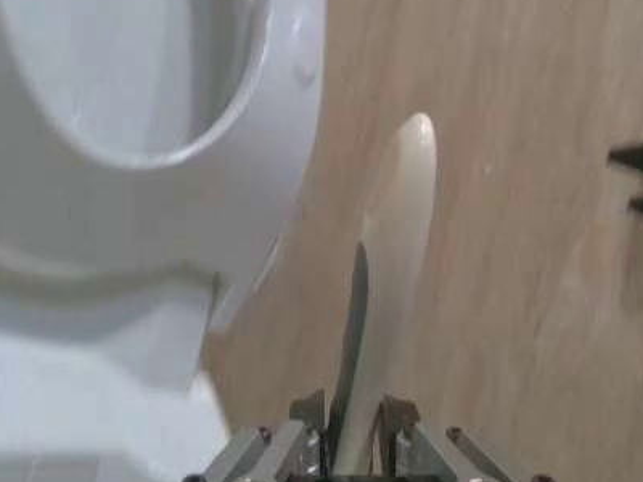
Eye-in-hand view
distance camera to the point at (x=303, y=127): 45.5 cm.
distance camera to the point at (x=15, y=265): 34.8 cm.
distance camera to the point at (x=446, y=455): 13.7 cm.
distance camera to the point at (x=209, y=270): 45.8 cm.
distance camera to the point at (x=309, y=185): 84.1 cm.
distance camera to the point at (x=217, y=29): 50.4 cm.
